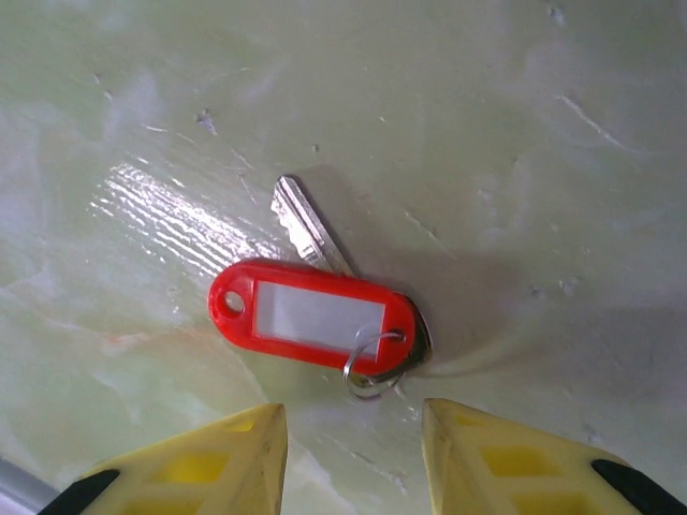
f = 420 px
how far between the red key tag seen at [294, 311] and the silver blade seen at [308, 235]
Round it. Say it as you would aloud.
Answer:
two centimetres
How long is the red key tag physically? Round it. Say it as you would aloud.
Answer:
five centimetres
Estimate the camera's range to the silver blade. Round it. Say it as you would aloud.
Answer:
ten centimetres
